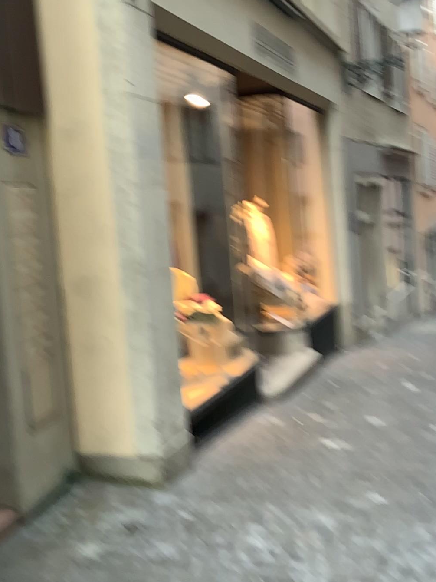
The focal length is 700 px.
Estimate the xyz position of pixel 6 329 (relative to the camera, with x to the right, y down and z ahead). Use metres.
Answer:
(-1.12, 0.20, 3.65)

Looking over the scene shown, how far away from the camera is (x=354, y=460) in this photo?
462cm

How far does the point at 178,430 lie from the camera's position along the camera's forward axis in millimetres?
4331

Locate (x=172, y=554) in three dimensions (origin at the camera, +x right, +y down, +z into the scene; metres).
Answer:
(-0.22, 1.23, 3.33)

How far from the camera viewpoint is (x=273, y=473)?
4413mm

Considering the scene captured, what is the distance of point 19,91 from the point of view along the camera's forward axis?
12.3 ft

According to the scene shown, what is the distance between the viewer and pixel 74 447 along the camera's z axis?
14.2ft

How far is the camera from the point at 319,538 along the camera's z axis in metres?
3.49

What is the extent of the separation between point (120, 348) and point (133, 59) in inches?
66.6

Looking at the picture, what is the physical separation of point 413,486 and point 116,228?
2.28 meters

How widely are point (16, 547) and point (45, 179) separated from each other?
202cm

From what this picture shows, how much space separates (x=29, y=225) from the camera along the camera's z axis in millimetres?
3888

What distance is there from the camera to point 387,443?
16.1 ft

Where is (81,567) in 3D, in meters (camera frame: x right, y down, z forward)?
(-0.63, 1.26, 3.23)

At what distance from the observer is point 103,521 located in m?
3.71
